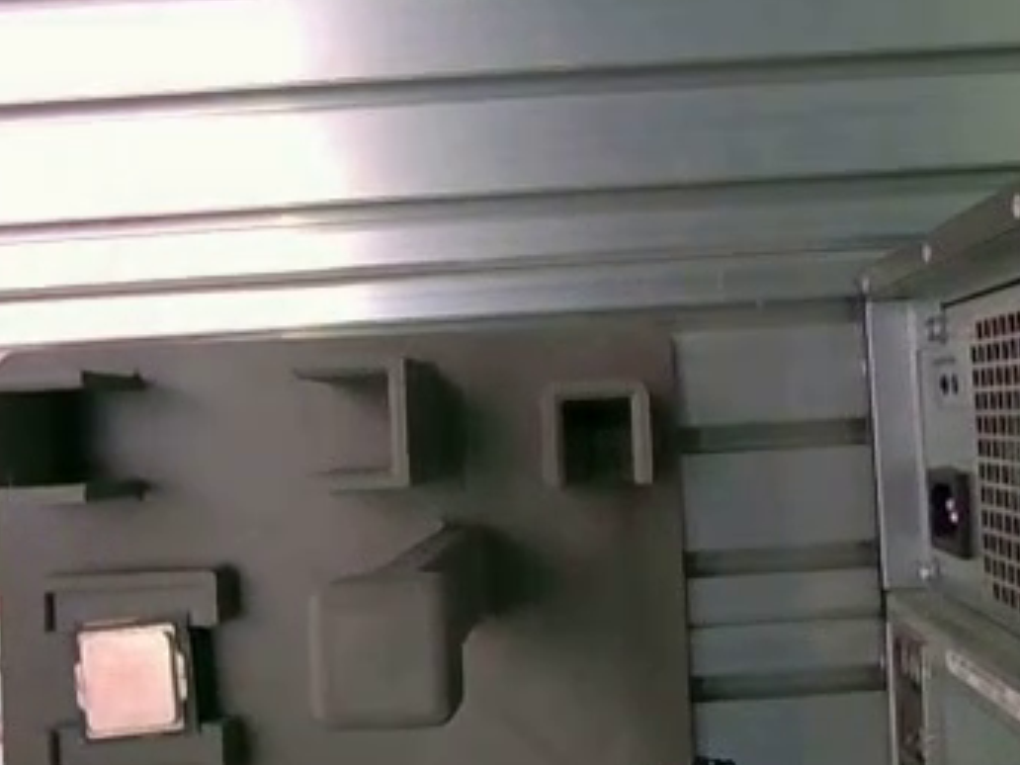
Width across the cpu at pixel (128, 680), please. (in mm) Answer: 35
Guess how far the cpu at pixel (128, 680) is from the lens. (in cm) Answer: 35.8
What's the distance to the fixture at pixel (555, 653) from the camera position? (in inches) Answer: 14.7
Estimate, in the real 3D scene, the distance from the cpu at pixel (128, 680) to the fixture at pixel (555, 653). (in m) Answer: 0.131
